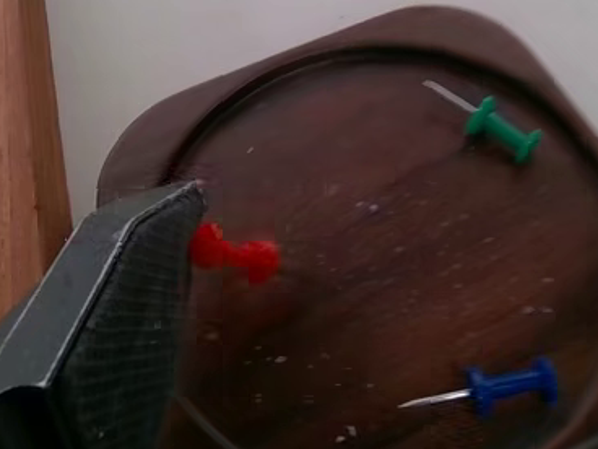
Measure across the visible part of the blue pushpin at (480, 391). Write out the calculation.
Actual size ≈ 2.5 cm
Edges: (401, 404), (557, 379)
Apparent size = sqrt((557 - 401)^2 + (404 - 379)^2) = 158 px
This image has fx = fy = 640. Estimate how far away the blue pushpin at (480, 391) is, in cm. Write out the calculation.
Distance = focal length * actual size / apparent size = 640 * 2.5 / 158 = 10.1 cm
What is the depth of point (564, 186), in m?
0.122
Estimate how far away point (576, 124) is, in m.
0.127
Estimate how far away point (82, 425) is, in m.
0.061
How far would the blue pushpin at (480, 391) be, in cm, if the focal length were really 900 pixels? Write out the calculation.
Distance = focal length * actual size / apparent size = 900 * 2.5 / 158 = 14.2 cm
